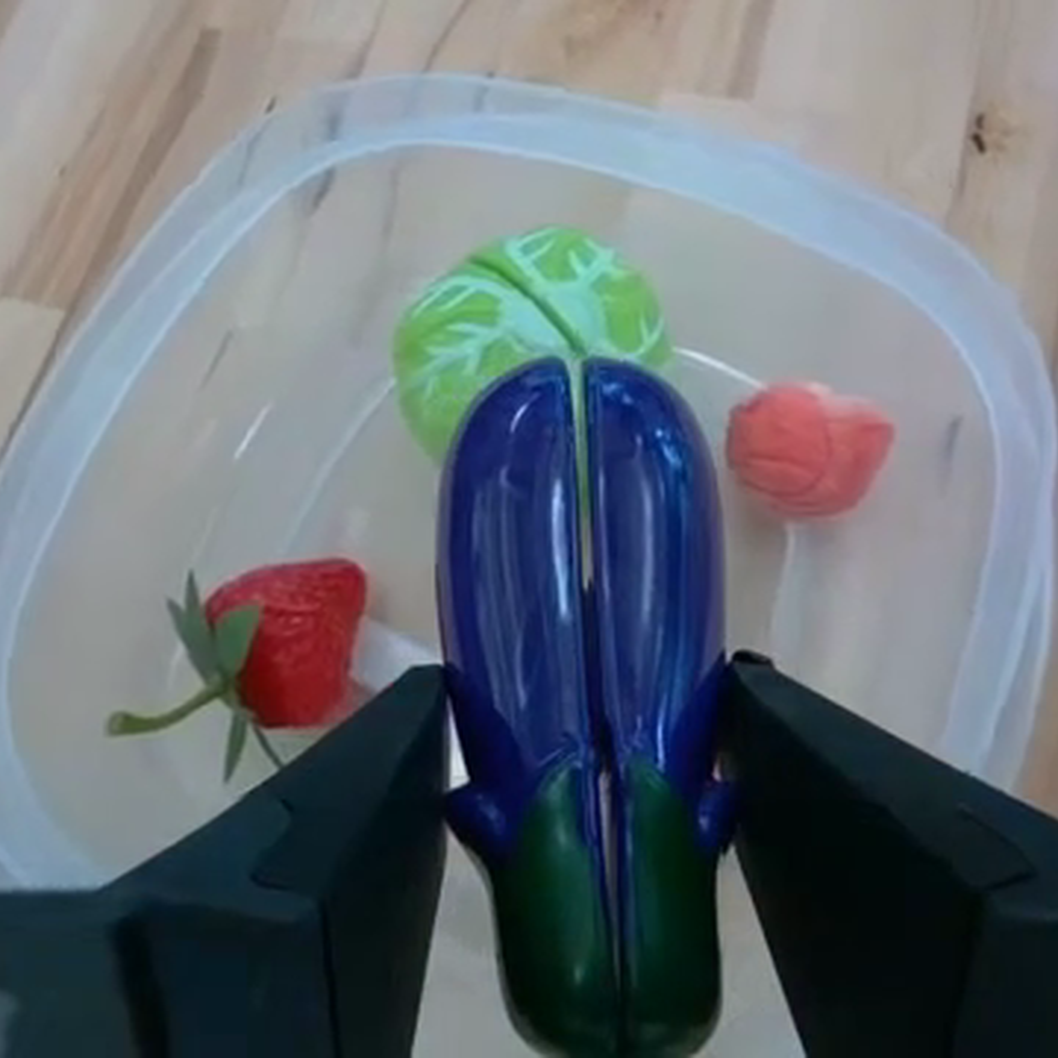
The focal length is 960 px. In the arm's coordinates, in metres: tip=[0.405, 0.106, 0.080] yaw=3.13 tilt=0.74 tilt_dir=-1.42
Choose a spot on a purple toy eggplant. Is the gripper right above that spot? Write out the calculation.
Purple toy eggplant: at (583, 650)
Going straight down, the gripper lands at: (579, 705)
Error right in the picture ≈ 0.001 m
Error up in the picture ≈ 0.002 m
Picture right, in the arm's axes = (cos(yaw), sin(yaw)) = (cos(3.13), sin(3.13)) = (-1.000, 0.012)
Picture up, in the arm's axes = (-sin(yaw), cos(yaw)) = (-0.012, -1.000)
Move = error right × picture right + error up × picture up = 0.001 × (-1.000, 0.012) + 0.002 × (-0.012, -1.000) = (-0.001, -0.002) m
Goal = tip + move = (0.405, 0.106) + (-0.001, -0.002) = (0.404, 0.104) m
Distance to move = √((-0.001)² + (-0.002)²) = 0.002 m
Lined up (within 0.02 m)? 0.002 < 0.02, so yes
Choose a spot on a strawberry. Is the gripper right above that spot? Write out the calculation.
Strawberry: at (268, 636)
Going straight down, the gripper lands at: (579, 705)
Error right in the picture ≈ -0.058 m
Error up in the picture ≈ 0.024 m
Picture right, in the arm's axes = (cos(yaw), sin(yaw)) = (cos(3.13), sin(3.13)) = (-1.000, 0.012)
Picture up, in the arm's axes = (-sin(yaw), cos(yaw)) = (-0.012, -1.000)
Move = error right × picture right + error up × picture up = -0.058 × (-1.000, 0.012) + 0.024 × (-0.012, -1.000) = (0.058, -0.025) m
Goal = tip + move = (0.405, 0.106) + (0.058, -0.025) = (0.463, 0.081) m
Distance to move = √(0.058² + (-0.025)²) = 0.063 m
Lined up (within 0.02 m)? 0.063 ≥ 0.02, so no
